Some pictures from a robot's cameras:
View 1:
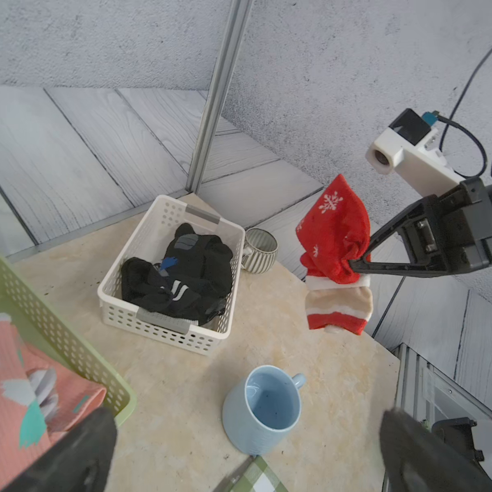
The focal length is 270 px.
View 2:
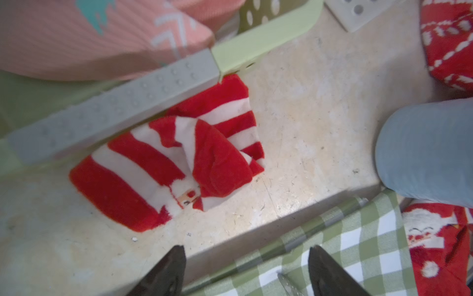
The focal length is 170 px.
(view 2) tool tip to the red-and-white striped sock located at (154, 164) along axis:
5 centimetres
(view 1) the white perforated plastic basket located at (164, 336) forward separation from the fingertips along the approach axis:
29 centimetres
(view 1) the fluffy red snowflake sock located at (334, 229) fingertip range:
21 centimetres
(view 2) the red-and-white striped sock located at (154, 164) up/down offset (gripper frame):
Up 3 centimetres
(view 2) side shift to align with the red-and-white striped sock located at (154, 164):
Left 7 centimetres
